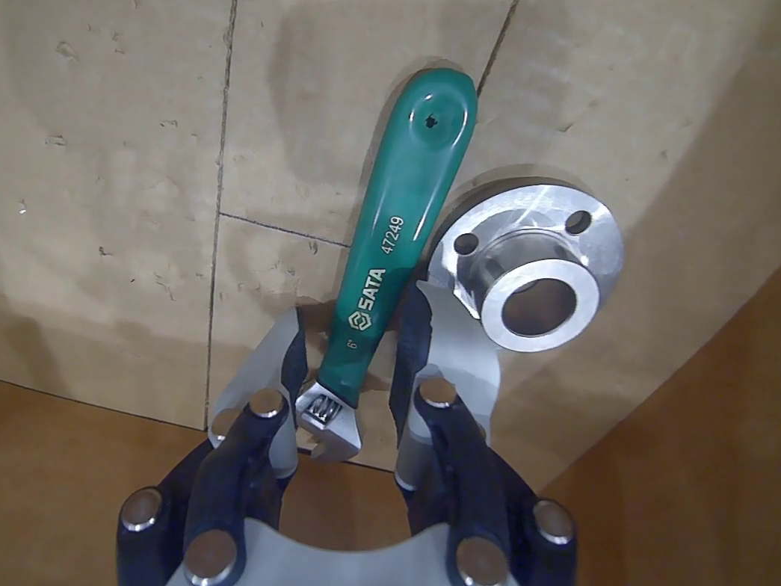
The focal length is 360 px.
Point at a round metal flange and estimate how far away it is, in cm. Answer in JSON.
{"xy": [532, 261], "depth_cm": 9.0}
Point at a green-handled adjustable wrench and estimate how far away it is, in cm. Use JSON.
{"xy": [429, 130], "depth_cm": 8.7}
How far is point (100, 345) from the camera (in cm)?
14.4
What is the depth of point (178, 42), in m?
0.087
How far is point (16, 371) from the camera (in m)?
0.158
